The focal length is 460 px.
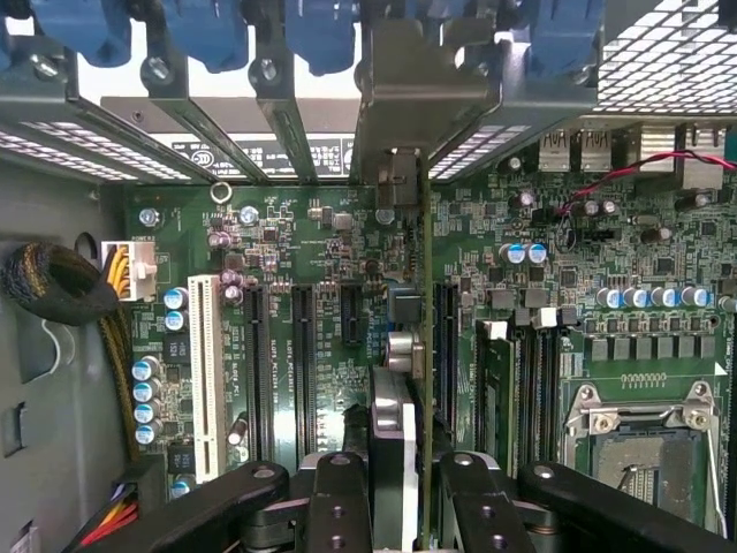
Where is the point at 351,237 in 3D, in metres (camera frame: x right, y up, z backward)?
(-0.007, 0.019, -0.197)

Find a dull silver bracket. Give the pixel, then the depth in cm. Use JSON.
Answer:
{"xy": [409, 92], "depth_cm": 8.9}

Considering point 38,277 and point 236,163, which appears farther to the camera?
point 236,163

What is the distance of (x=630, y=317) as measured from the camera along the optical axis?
0.206 meters

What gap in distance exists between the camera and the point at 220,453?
0.190 meters

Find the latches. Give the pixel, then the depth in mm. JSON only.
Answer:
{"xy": [195, 30], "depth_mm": 73}

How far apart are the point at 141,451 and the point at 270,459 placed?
56mm

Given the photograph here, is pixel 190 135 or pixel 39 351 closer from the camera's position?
pixel 190 135

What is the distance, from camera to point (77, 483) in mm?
166

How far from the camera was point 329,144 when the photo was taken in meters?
0.131

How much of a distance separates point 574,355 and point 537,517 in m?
0.130

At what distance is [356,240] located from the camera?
0.197 meters

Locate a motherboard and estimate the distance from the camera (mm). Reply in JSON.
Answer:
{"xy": [495, 232], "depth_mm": 200}

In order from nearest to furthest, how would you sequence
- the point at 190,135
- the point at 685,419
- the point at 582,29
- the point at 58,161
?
1. the point at 582,29
2. the point at 190,135
3. the point at 58,161
4. the point at 685,419

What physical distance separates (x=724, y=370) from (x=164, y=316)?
258 mm

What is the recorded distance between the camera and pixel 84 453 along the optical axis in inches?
6.68

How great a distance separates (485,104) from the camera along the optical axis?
92 mm

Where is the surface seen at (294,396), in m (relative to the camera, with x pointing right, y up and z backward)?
(-0.032, -0.050, -0.199)

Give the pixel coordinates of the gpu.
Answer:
[397, 431]

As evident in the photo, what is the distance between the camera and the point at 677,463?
0.211 m

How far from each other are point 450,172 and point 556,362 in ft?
0.325
